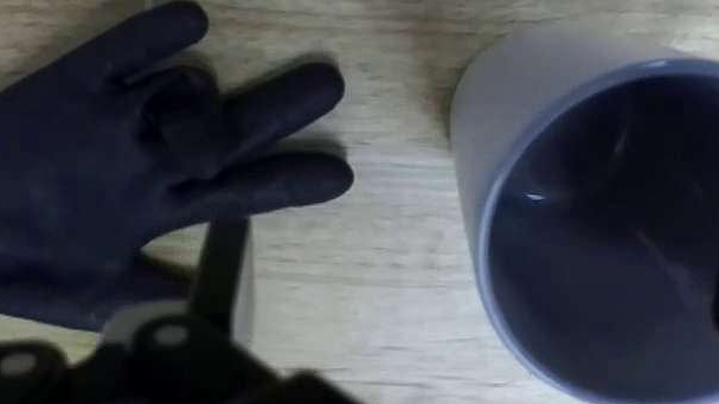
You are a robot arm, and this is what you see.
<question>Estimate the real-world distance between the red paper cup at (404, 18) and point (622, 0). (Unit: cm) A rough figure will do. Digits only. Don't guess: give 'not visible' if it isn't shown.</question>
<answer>not visible</answer>
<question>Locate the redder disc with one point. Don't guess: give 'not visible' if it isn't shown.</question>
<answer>not visible</answer>
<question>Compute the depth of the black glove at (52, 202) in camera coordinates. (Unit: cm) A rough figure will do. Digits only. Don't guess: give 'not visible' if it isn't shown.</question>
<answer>31</answer>
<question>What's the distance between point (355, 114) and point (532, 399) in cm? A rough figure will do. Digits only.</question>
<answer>14</answer>
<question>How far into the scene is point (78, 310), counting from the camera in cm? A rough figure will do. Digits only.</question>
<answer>32</answer>
